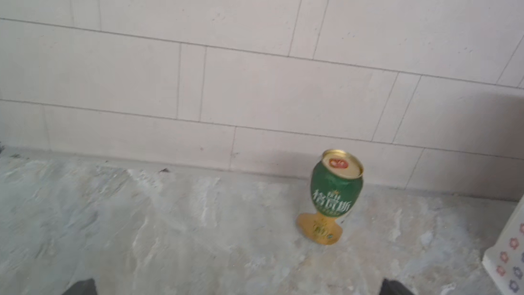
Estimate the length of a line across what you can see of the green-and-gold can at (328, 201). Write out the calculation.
Real size ≈ 12.1 cm
Edge pixels: (314, 241), (347, 153)
Size in the image = √((347 − 314)² + (241 − 153)²) = 94 px
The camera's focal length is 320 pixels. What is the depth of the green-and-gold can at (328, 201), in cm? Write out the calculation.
Depth = focal length × real size / size in the image = 320 × 12.1 / 94 = 41.2 cm
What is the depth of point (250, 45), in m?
0.475
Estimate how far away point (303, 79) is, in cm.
50.2
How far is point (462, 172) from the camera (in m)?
0.592
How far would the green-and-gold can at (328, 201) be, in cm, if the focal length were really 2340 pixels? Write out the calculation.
Depth = focal length × real size / size in the image = 2340 × 12.1 / 94 = 301.2 cm
